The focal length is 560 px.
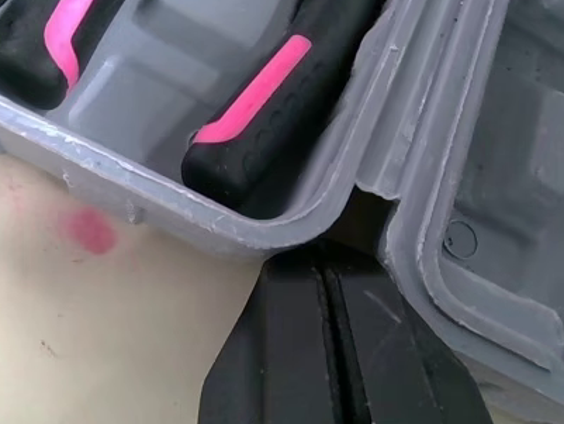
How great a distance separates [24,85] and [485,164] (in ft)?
0.281

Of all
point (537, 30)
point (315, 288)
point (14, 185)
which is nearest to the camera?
point (315, 288)

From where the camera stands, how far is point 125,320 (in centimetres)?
9.6

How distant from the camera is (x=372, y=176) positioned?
84 millimetres

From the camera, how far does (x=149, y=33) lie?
10.3 cm

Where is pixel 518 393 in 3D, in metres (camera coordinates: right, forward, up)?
(0.037, 0.087, -0.028)

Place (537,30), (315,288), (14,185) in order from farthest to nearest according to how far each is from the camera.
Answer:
(537,30) > (14,185) > (315,288)

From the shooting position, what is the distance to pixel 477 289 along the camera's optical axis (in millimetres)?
84

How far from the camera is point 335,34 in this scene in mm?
97

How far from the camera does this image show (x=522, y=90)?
0.381 ft

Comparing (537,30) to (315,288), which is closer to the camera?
(315,288)

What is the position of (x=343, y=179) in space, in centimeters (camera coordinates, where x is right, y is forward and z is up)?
(0.9, 8.2, 0.5)

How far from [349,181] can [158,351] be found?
44mm

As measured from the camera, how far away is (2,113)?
0.079 metres

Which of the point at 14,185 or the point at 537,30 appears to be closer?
the point at 14,185

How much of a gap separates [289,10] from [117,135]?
0.138 feet

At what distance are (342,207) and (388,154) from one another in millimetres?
13

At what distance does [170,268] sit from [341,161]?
3.8 cm

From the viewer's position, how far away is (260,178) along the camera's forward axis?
88 mm

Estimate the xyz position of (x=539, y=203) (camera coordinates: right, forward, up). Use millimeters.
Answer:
(49, 107, 2)

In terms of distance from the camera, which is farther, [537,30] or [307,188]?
[537,30]

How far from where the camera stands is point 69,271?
9.6 centimetres

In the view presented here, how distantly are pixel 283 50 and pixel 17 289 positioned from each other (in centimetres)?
6.2
